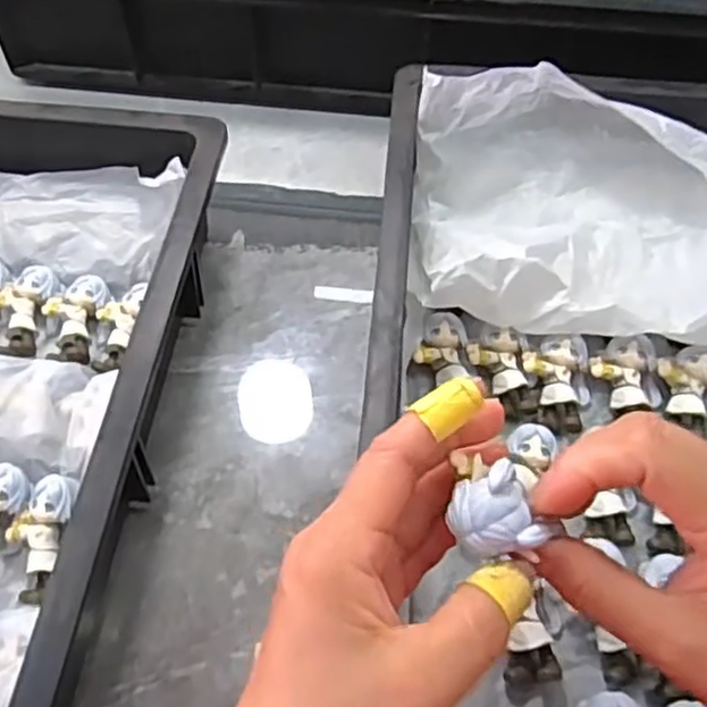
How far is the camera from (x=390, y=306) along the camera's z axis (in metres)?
0.397

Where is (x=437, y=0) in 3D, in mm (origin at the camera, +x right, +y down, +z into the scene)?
(59, -249, 513)

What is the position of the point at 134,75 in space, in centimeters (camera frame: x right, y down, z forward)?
(-18.1, -22.9, 59.2)

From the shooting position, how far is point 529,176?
51.9cm

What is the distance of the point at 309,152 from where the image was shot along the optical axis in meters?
0.586

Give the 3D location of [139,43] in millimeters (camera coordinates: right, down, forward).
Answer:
(-174, -251, 578)

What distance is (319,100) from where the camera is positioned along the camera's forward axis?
0.603m

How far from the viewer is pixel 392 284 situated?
0.408 metres

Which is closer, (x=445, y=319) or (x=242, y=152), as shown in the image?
(x=445, y=319)

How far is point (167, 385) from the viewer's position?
46.9cm

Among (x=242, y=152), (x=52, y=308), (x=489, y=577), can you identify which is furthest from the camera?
(x=242, y=152)

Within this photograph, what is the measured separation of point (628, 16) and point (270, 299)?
318 mm

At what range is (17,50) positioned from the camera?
0.583 meters

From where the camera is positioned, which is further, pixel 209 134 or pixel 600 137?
pixel 600 137

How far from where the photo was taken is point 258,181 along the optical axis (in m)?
0.567

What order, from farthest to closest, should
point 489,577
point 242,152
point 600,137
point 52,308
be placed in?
1. point 242,152
2. point 600,137
3. point 52,308
4. point 489,577

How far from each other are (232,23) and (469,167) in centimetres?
21.4

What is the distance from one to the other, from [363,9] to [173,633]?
42.5cm

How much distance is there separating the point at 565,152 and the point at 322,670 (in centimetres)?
40.1

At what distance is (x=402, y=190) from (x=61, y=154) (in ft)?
0.759

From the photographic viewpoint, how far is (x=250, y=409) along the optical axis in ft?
1.537

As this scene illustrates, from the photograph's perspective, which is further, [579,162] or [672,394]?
[579,162]

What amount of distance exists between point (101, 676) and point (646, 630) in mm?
263
